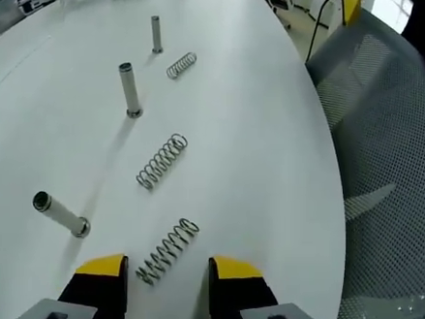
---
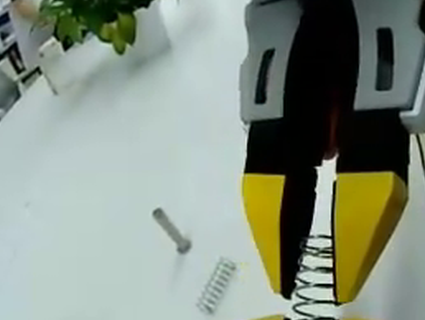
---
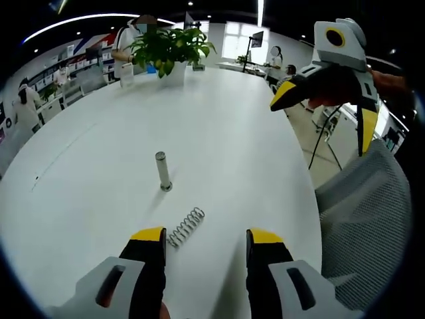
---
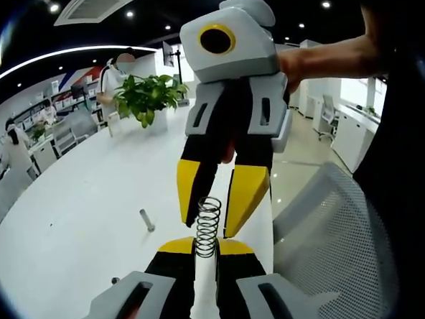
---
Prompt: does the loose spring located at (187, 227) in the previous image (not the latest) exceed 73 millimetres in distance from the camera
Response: yes

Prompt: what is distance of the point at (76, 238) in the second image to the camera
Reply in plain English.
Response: The range from the camera to the point at (76, 238) in the second image is 442 millimetres.

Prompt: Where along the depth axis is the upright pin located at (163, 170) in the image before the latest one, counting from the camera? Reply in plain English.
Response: The upright pin located at (163, 170) in the image before the latest one appears at a camera distance of 159 millimetres.

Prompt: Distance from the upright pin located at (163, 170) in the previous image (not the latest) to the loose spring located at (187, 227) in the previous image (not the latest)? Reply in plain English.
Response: The distance of the loose spring located at (187, 227) in the previous image (not the latest) from the upright pin located at (163, 170) in the previous image (not the latest) is about 71 millimetres.

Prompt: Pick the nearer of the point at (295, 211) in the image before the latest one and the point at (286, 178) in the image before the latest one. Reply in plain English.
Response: Of the point at (295, 211) in the image before the latest one and the point at (286, 178) in the image before the latest one, nearest the camera position is the point at (295, 211) in the image before the latest one.

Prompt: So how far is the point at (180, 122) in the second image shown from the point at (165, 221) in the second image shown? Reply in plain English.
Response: The straight-line distance between the point at (180, 122) in the second image shown and the point at (165, 221) in the second image shown is 239 millimetres.

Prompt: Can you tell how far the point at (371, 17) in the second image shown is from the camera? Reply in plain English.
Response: The distance from the camera to the point at (371, 17) in the second image shown is 114 millimetres.

